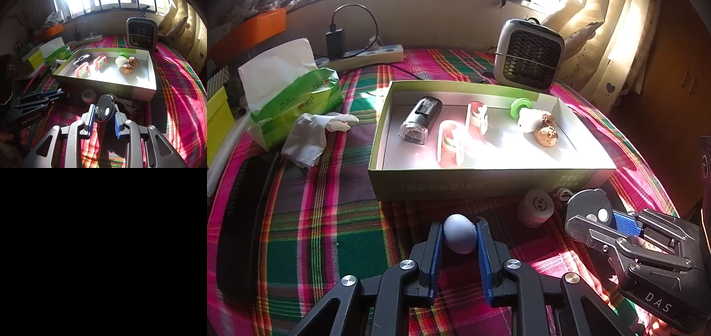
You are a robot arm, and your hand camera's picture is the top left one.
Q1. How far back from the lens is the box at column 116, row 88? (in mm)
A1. approximately 134mm

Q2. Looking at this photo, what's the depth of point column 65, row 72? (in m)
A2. approximately 0.231m

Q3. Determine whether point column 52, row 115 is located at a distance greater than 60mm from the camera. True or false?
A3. true

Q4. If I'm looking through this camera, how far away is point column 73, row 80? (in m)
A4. approximately 0.160m

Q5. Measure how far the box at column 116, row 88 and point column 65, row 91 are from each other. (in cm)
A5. approximately 13.2cm

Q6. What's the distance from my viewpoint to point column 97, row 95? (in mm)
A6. approximately 158mm

